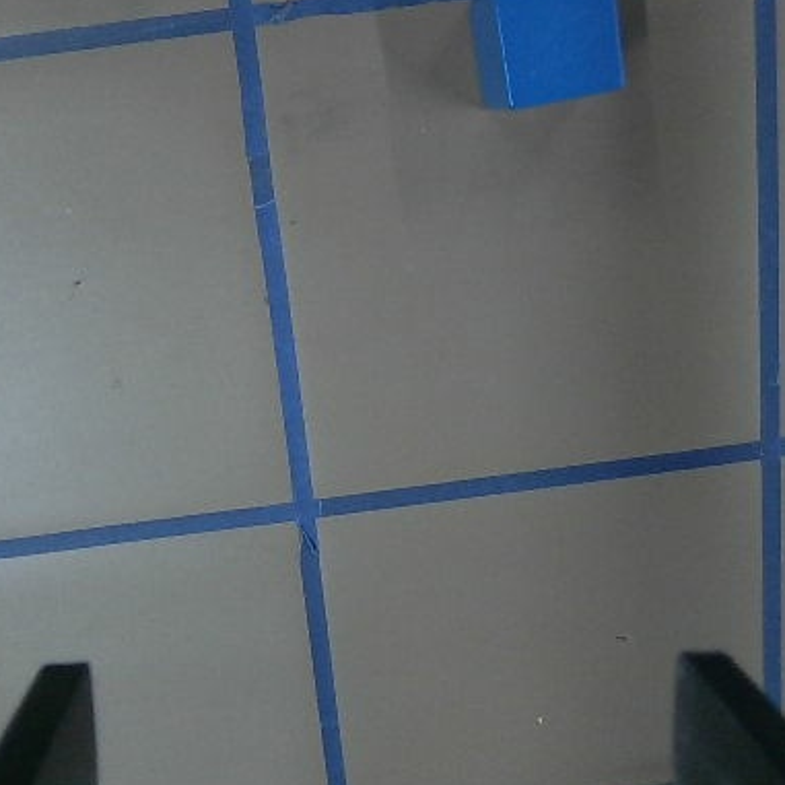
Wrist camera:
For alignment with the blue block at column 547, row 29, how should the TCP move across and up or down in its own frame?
Right: 8.5 cm, up: 16.0 cm.
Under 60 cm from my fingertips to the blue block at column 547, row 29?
Yes.
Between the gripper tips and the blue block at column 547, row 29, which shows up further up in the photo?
The blue block at column 547, row 29.
